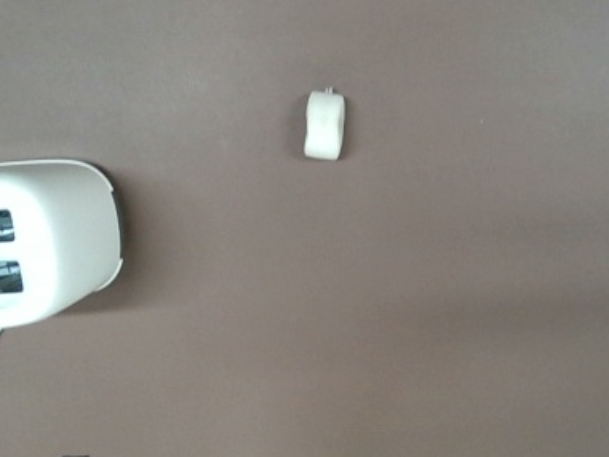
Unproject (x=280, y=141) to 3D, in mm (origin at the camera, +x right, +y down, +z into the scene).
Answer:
(-24, -87, 628)

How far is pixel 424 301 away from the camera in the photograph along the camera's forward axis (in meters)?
0.65

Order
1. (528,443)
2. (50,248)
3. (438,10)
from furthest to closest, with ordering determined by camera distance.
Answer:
(528,443) → (438,10) → (50,248)

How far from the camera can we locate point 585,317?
641mm

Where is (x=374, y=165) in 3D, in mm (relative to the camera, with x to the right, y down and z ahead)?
(71, -63, 628)

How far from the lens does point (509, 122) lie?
2.023 feet

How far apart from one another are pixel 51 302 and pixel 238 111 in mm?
256

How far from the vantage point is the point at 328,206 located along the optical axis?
2.086ft

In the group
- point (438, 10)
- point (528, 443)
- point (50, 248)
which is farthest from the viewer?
point (528, 443)

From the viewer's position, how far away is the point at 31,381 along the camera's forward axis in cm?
67.6

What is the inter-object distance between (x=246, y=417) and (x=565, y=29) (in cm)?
51.4

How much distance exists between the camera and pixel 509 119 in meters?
0.62

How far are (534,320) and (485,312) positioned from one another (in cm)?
5.3

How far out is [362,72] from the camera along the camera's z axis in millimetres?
616

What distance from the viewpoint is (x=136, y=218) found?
645mm

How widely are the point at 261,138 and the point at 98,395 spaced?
0.33 m

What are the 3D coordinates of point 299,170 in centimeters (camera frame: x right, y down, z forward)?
(-0.5, -5.8, 63.2)

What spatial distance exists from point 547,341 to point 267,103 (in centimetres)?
38.2

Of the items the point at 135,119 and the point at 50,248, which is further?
the point at 135,119

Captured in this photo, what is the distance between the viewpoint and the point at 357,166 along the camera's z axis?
62.9 centimetres

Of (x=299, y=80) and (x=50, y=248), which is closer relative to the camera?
(x=50, y=248)

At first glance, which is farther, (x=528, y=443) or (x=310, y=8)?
(x=528, y=443)

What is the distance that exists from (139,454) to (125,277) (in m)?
0.20
